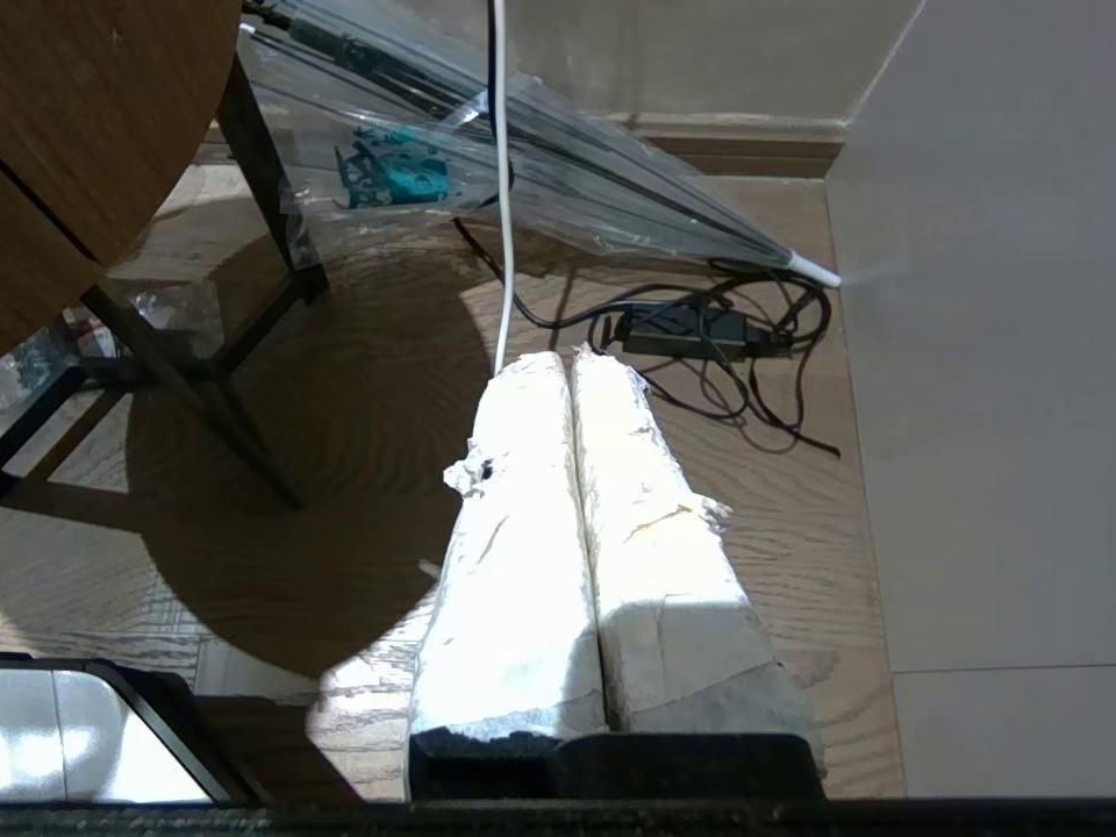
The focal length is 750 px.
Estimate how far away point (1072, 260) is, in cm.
31.5
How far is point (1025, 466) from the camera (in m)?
0.343
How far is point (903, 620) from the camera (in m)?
0.460
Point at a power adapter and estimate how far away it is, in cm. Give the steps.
Pixel: (666, 329)
Edge pixels: (617, 329), (777, 333)
Size in the image = sqrt((777 - 617)^2 + (333 - 329)^2) = 160 px
Real size: about 12.3 cm
Depth = focal length * real size / size in the image = 750 * 12.3 / 160 = 57.7 cm
